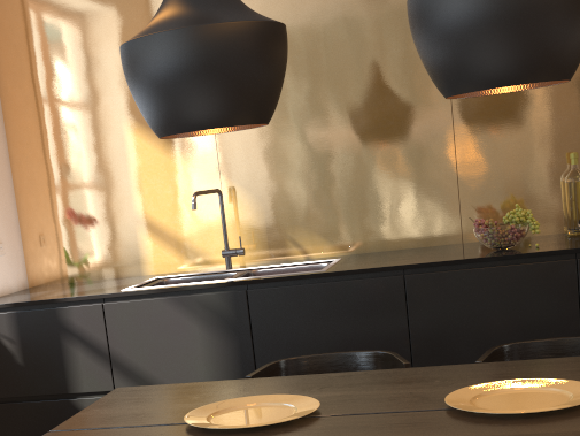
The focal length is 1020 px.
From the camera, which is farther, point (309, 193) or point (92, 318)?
point (309, 193)

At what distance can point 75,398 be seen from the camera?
4.31 meters

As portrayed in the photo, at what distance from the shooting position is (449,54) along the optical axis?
232cm

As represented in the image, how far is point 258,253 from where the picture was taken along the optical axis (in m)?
4.82

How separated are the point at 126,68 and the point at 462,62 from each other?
0.78 m

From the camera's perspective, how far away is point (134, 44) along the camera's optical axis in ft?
7.95

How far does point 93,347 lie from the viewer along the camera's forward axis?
14.0 ft

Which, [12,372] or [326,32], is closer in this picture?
[12,372]

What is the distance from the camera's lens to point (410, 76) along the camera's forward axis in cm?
465

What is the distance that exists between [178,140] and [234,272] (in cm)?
70

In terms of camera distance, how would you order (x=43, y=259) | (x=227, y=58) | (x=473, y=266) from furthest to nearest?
(x=43, y=259) → (x=473, y=266) → (x=227, y=58)

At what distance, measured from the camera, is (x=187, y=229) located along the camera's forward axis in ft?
16.0

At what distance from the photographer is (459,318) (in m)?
3.97

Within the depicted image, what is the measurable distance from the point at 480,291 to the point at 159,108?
1.91 m

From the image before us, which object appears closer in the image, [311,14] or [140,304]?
[140,304]

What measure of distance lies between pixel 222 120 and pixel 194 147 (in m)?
2.44

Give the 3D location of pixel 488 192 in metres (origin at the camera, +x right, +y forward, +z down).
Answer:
(0.86, 4.61, -0.10)

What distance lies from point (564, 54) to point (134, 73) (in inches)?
37.8

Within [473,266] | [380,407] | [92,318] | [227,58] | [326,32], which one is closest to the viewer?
[227,58]

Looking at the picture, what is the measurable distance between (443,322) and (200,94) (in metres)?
1.91

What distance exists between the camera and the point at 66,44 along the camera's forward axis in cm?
493

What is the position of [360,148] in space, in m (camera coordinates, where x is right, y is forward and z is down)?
(0.31, 4.71, -0.30)

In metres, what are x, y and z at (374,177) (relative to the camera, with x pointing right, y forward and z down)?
(0.38, 4.70, -0.17)
